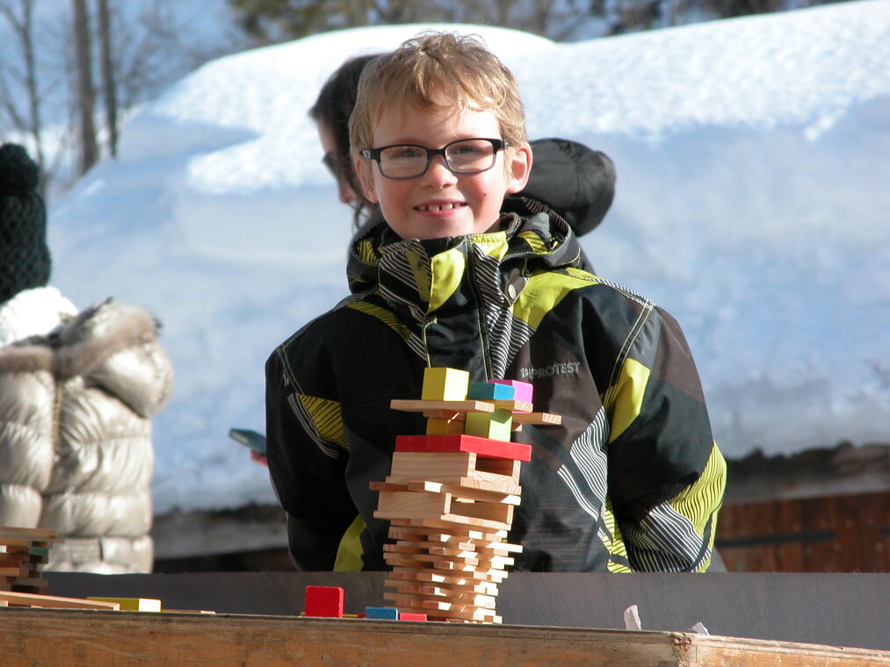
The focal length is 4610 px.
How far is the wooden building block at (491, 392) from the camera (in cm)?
365.6
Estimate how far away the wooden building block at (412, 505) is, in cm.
364.4
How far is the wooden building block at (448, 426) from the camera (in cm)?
367.3
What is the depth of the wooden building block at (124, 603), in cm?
367.9
